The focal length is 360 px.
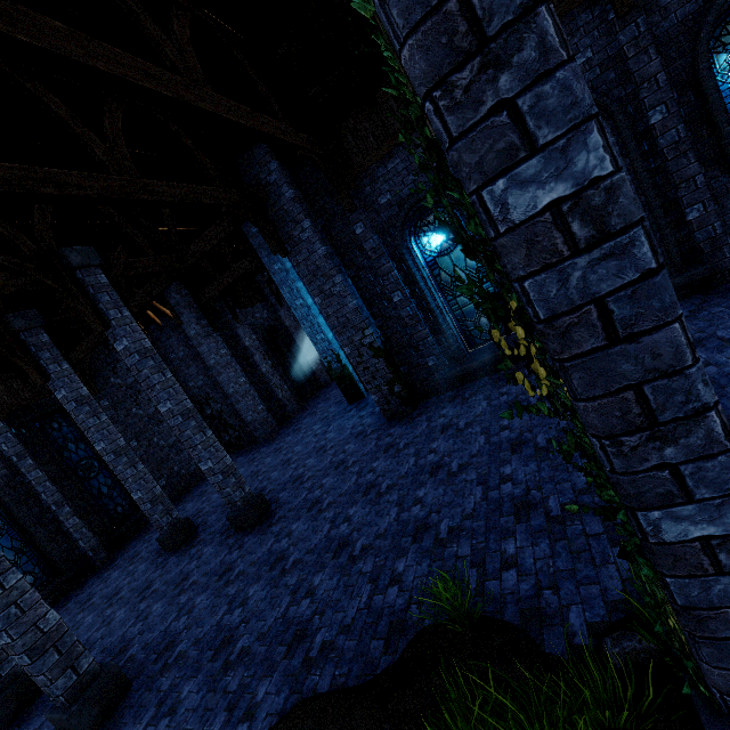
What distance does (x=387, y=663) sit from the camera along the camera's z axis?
12.4 ft

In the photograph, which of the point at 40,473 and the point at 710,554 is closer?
the point at 710,554

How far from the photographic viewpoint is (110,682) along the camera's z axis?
5.42m

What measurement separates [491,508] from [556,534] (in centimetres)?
101

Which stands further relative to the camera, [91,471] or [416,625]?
[91,471]

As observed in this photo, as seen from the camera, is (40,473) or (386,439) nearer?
(386,439)

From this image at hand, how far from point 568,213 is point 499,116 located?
43cm

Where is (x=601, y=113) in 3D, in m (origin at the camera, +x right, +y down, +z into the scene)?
(4.51, -4.79, 6.95)

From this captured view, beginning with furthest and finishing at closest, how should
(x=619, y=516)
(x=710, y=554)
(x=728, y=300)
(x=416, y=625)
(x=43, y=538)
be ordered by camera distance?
(x=43, y=538), (x=728, y=300), (x=416, y=625), (x=710, y=554), (x=619, y=516)

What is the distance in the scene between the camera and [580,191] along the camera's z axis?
1312 millimetres

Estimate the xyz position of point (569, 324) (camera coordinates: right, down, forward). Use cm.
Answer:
(83, -16, 147)

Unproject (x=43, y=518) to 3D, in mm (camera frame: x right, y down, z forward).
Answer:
(-10350, 4945, 11766)

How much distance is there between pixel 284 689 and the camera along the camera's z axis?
163 inches

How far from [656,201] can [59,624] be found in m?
12.3

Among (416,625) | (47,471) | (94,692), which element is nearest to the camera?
(416,625)

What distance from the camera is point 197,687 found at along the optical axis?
488cm

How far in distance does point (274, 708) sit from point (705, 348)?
303 inches

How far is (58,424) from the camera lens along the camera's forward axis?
13273mm

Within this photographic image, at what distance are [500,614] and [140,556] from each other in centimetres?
1160

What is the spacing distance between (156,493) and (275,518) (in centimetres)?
400

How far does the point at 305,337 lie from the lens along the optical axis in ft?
73.6

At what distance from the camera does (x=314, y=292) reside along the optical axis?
970 cm

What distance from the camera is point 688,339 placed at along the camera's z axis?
55.1 inches
